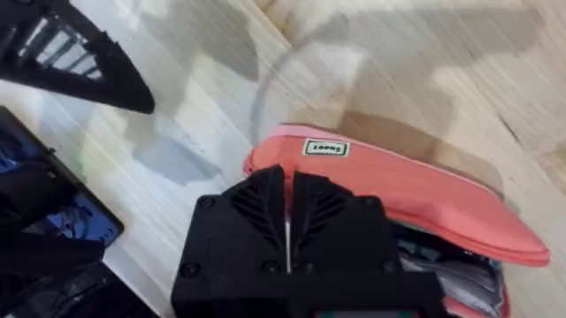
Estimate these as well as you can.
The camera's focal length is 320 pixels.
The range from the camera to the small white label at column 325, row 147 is 10.4 inches.
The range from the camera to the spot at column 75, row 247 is 7.2 inches.
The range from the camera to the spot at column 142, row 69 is 12.5 inches.
